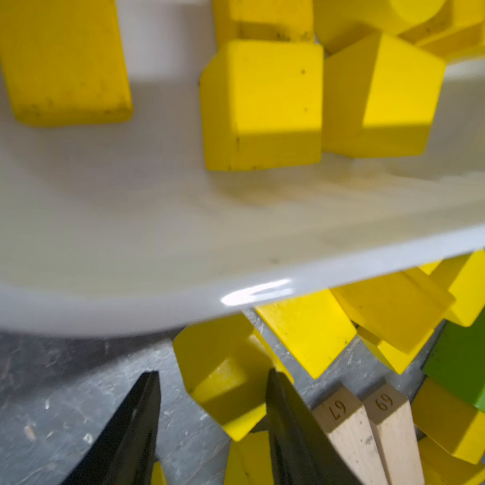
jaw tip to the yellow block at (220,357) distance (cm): 2
